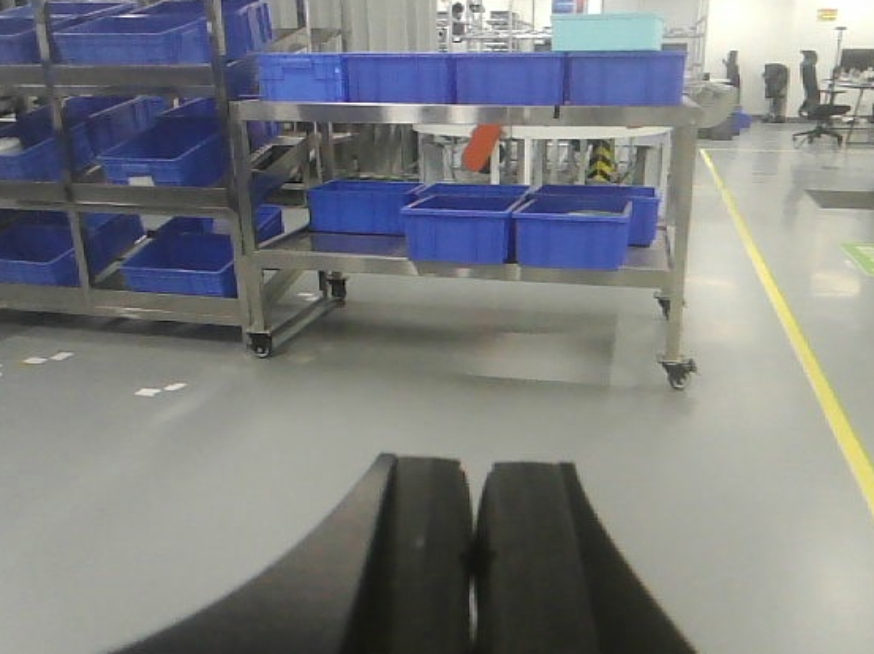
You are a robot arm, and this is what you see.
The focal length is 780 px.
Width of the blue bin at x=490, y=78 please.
Something like 14cm.
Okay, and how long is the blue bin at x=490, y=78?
That's around 31cm.
